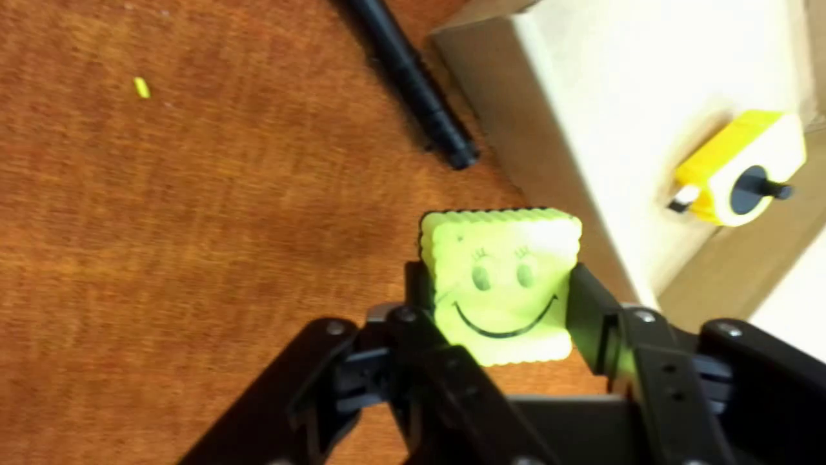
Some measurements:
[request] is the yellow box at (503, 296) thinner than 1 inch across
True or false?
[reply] false
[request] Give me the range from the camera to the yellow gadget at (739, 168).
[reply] 10.5 inches
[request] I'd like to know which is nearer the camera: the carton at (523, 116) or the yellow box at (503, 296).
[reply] the yellow box
